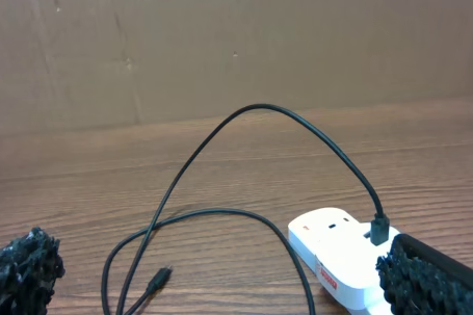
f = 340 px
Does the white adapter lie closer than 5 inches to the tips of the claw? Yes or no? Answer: No.
